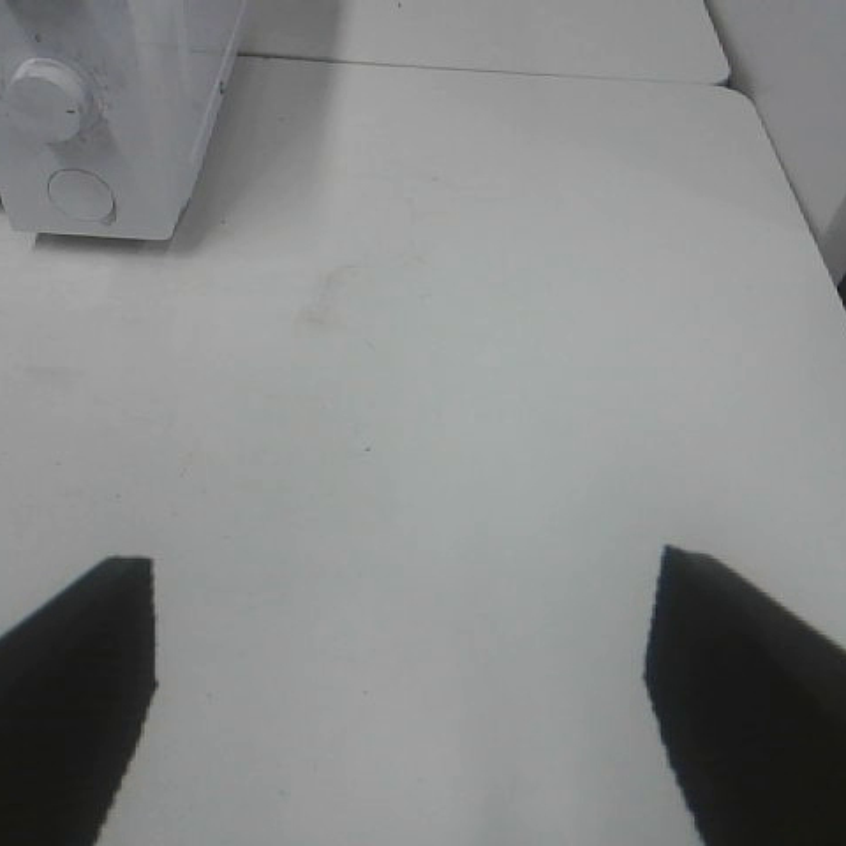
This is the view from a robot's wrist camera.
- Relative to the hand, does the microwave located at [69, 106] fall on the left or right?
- Left, no doubt.
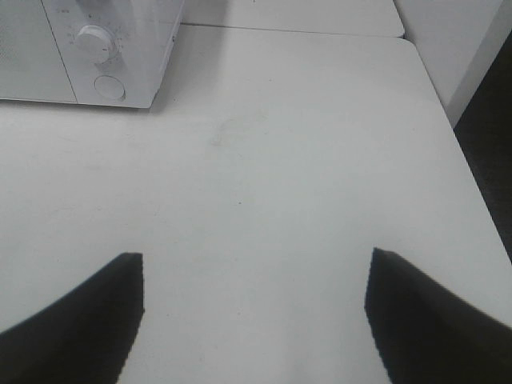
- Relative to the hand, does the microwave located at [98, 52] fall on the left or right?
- Left, no doubt.
